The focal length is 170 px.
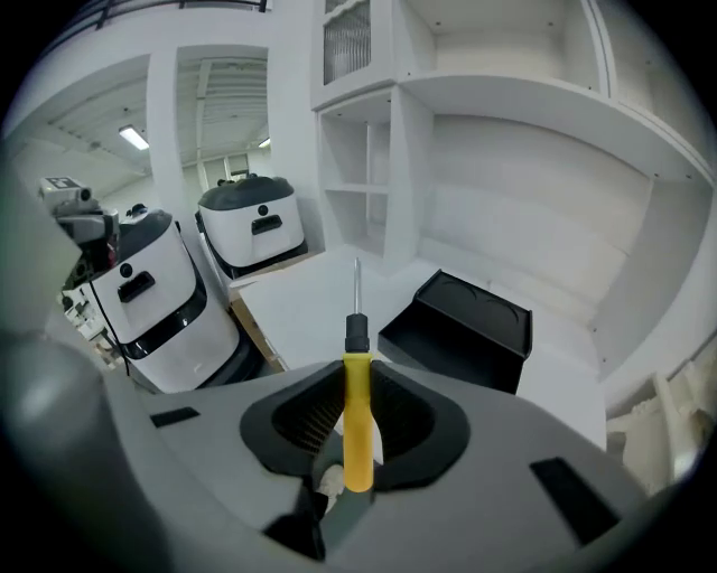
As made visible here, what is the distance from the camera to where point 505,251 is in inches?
17.02

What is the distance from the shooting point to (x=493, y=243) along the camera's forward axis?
450 millimetres

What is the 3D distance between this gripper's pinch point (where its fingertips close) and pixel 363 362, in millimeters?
11

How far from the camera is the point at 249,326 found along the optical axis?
642mm

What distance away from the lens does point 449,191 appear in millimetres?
475

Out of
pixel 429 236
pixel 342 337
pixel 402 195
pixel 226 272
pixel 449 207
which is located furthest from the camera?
pixel 226 272

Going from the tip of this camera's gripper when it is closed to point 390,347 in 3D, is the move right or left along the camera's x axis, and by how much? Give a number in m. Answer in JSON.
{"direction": "right", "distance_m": 0.057}

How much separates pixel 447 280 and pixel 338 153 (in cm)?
53.5

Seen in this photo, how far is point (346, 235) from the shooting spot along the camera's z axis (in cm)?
69.1

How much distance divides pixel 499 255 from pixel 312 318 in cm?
58.8

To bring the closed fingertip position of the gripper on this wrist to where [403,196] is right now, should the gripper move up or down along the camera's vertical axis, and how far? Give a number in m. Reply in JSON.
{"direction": "up", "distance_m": 0.282}

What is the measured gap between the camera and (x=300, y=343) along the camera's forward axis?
32.4cm

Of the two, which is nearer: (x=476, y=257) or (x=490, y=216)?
(x=490, y=216)

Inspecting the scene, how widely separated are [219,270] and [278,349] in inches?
32.65

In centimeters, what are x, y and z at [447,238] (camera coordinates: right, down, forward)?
(31.0, -15.8, 55.3)

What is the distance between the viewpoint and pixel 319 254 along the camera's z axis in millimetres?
646

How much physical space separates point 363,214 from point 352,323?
2.201ft

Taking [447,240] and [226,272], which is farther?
[226,272]

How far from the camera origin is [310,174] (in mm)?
918

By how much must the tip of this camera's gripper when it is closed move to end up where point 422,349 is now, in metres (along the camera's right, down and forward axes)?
(0.118, 0.065, 0.173)

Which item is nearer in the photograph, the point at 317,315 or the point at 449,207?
the point at 317,315

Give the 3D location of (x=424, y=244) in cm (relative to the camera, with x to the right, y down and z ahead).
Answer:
(24.4, -14.8, 61.5)

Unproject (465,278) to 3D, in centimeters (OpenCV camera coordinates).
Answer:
(36.6, -1.8, 53.4)

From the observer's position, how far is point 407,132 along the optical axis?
0.32 m

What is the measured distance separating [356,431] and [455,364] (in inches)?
8.78

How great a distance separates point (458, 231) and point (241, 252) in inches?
37.05

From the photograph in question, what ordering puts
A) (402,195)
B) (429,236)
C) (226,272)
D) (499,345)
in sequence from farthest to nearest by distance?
1. (226,272)
2. (429,236)
3. (402,195)
4. (499,345)
